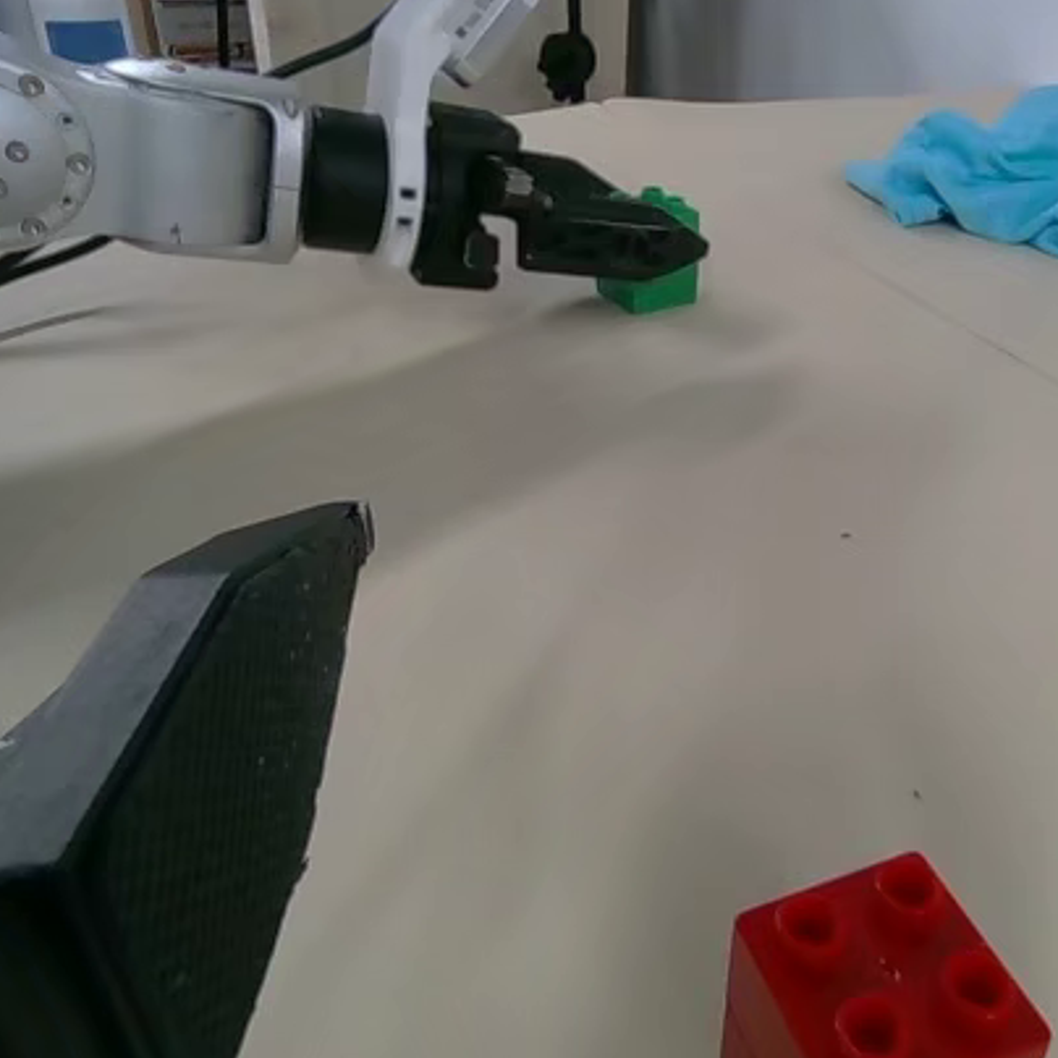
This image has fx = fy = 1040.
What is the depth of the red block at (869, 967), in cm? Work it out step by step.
Real size ≈ 3.6 cm
Edge pixels: (731, 967), (1004, 967)
Size in the image = 1004 - 731 = 273 px
Depth = focal length · real size / size in the image = 1040 · 3.6 / 273 = 13.7 cm
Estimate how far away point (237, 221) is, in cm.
32.6
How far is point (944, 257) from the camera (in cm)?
50.6
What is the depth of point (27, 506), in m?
0.29
